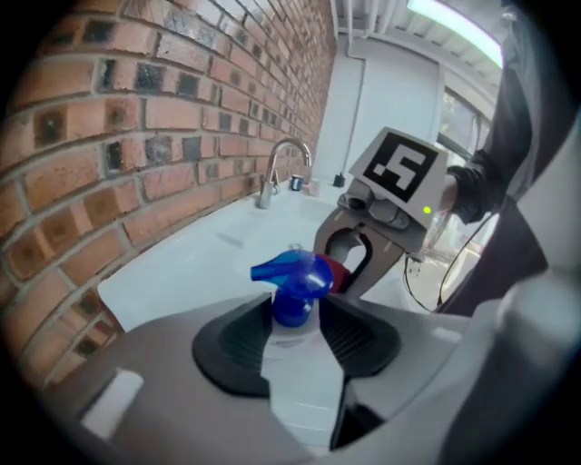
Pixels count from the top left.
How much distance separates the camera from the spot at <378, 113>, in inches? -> approximately 44.7 inches
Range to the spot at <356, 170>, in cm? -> approximately 12.3 centimetres
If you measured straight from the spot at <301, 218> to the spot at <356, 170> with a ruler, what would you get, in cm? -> approximately 41.7 centimetres
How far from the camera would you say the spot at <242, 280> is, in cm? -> approximately 25.5 centimetres
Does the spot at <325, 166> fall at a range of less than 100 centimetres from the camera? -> no
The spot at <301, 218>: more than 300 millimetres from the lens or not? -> yes
